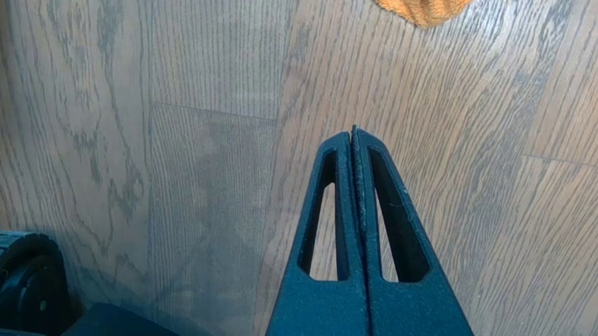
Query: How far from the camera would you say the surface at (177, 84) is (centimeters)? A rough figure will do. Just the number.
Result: 42
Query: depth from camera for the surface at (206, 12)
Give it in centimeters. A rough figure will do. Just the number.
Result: 40
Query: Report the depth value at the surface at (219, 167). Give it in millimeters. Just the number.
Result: 455
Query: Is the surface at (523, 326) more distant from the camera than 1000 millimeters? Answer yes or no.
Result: no
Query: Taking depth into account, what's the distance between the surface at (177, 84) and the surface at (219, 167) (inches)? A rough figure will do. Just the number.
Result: 4
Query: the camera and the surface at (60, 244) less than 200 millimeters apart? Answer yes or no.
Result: no
